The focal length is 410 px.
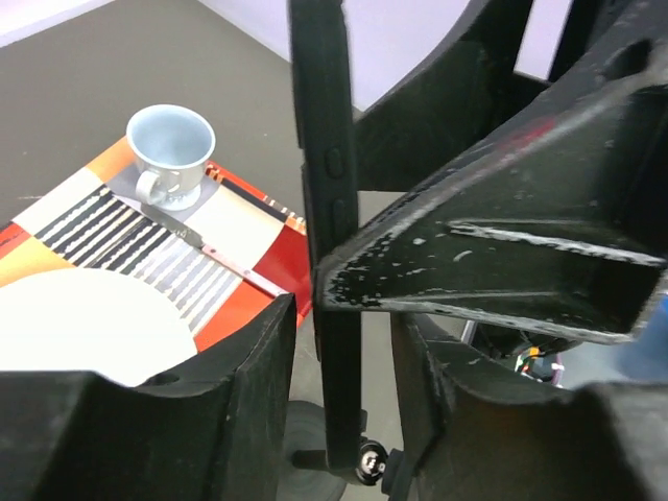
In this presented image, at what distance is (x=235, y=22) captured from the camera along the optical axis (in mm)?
705

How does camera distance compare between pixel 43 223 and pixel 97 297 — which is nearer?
pixel 97 297

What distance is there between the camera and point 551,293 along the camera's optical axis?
0.11 metres

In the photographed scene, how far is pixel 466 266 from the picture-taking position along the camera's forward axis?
0.326 feet

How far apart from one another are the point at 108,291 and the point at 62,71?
1.116 feet

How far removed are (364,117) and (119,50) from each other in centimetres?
58.0

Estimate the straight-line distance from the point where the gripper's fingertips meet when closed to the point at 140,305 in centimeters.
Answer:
31.1

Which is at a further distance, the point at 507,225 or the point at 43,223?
the point at 43,223

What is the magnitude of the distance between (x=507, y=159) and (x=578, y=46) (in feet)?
0.30

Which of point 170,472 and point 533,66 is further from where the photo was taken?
point 533,66

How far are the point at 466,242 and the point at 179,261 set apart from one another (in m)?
0.42

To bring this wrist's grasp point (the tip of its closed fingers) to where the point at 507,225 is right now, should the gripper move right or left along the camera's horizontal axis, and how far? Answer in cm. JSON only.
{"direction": "right", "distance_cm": 3.8}

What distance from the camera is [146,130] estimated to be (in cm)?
43.1

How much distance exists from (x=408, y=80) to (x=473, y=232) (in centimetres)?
8.6

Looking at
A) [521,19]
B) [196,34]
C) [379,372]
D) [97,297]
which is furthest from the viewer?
[196,34]

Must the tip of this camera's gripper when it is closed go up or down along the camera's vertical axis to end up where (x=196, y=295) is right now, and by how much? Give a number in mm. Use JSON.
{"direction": "down", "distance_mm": 30}

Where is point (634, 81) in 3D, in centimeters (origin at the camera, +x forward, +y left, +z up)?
(7.4, -5.4, 3.1)

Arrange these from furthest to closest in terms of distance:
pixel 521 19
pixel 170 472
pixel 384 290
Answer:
pixel 521 19, pixel 384 290, pixel 170 472

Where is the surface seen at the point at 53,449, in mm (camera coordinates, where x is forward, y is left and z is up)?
(32, 22, -16)

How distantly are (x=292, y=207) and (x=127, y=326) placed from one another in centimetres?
25.2

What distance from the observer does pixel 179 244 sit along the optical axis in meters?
0.47

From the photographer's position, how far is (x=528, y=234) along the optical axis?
94mm

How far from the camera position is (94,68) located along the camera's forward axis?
1.797ft

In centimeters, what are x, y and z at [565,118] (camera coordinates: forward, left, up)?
(8.1, -4.5, 2.7)

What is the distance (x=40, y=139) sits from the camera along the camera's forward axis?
0.47m

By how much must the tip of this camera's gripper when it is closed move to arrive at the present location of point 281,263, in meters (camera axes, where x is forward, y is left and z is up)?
(0.346, 0.071, 0.004)

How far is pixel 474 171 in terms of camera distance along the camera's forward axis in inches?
3.50
